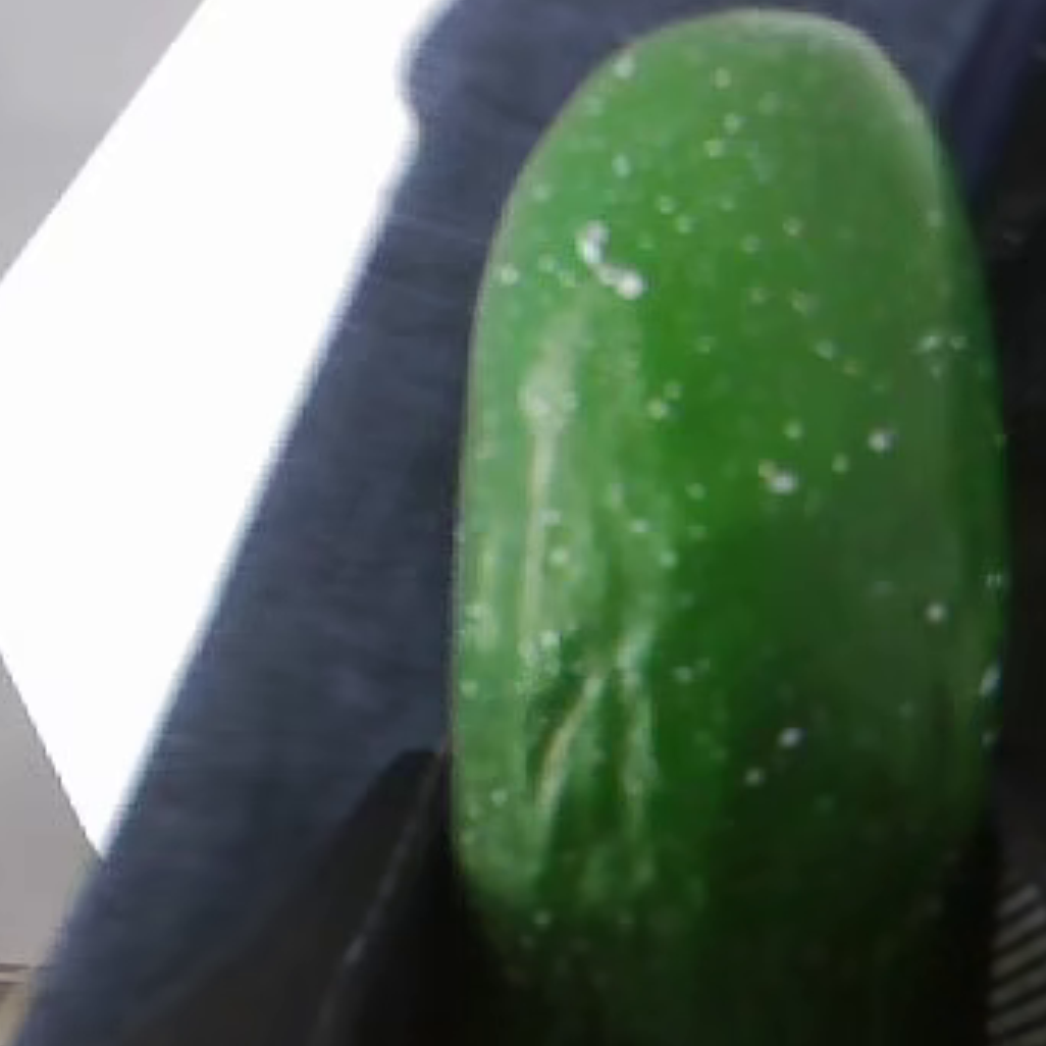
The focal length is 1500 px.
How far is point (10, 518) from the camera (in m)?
0.540
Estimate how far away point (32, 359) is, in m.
0.560
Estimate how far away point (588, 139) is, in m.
0.096
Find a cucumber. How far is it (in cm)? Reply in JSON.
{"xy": [726, 460], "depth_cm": 9.0}
